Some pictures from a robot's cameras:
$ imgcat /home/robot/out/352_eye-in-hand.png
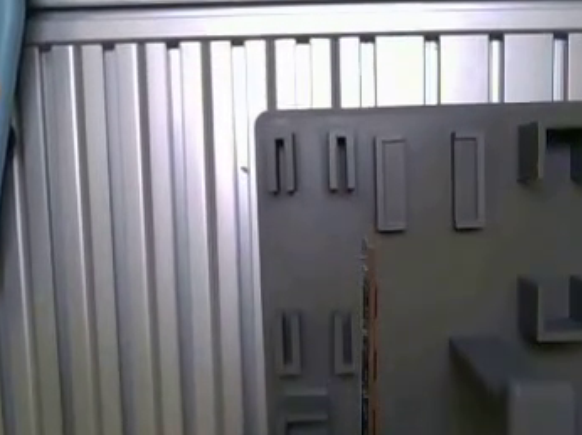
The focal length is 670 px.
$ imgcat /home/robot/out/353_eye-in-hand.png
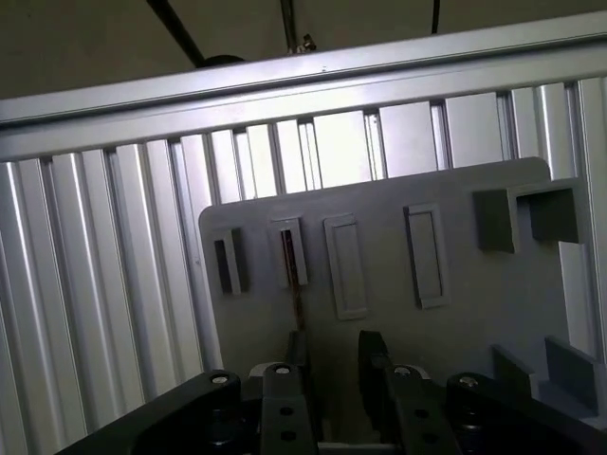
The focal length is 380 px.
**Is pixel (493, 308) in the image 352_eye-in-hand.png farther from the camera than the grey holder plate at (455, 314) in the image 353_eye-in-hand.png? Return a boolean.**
true

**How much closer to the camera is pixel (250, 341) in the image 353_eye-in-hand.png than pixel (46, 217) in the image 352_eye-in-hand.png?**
204 mm

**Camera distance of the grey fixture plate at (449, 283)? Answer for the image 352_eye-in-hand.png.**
408 mm

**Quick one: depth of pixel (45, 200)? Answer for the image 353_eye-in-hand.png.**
228 mm

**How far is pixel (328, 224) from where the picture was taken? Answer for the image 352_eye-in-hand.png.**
411 mm

